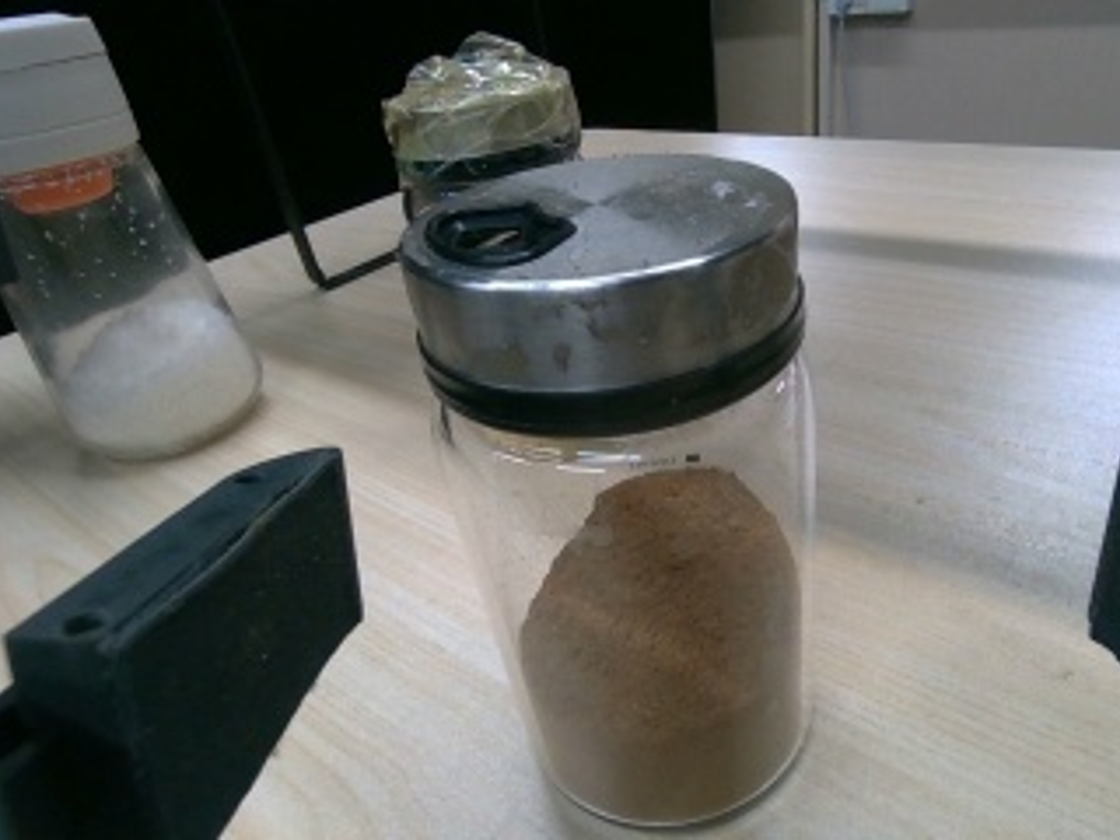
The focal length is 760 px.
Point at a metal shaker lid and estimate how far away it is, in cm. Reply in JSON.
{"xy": [603, 278], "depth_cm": 8.4}
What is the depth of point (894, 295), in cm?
32.3
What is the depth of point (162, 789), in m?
0.057
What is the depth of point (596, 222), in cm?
9.9
